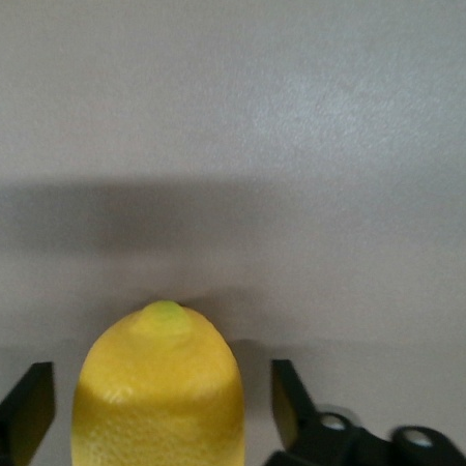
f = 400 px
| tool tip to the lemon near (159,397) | 1.6 inches |
